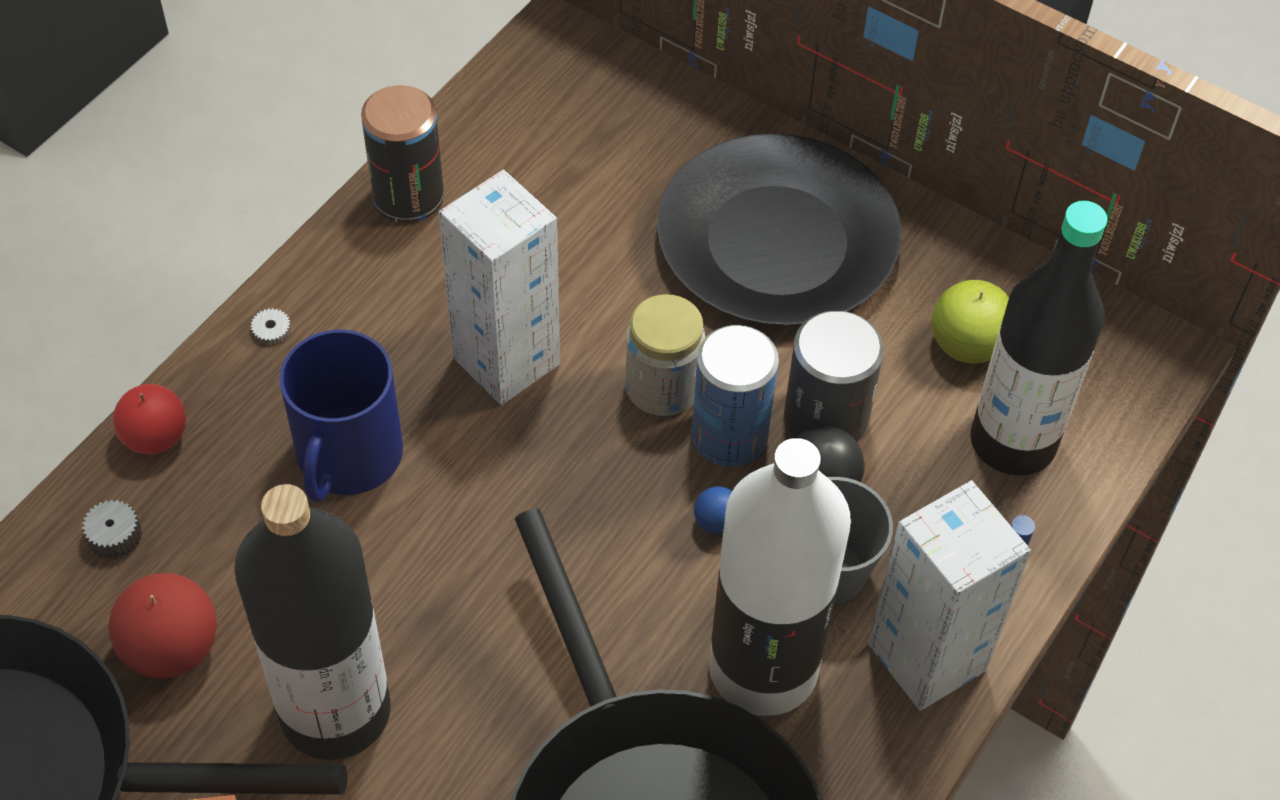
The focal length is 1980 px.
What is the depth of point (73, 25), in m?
2.890
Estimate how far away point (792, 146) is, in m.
1.871
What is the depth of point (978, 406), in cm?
168.1
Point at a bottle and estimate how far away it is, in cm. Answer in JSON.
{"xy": [1042, 352], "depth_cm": 154.9}
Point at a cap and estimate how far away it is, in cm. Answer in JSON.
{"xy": [1023, 527], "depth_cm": 163.9}
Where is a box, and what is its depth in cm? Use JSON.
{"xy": [502, 285], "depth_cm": 159.0}
